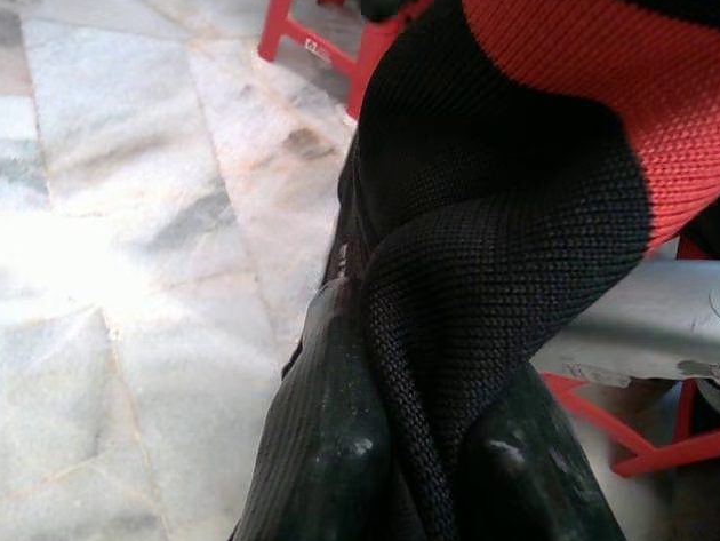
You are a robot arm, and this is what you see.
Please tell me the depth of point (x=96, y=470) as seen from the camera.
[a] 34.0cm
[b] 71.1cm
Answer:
[b]
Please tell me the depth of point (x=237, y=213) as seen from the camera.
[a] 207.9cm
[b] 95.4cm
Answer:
[b]
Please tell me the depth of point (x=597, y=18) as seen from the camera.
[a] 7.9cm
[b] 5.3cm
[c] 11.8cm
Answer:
[b]
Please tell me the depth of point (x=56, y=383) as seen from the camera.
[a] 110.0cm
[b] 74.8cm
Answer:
[b]
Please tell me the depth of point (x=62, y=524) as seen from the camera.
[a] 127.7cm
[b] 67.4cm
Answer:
[b]
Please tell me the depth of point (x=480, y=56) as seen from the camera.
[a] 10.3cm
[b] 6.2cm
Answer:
[b]
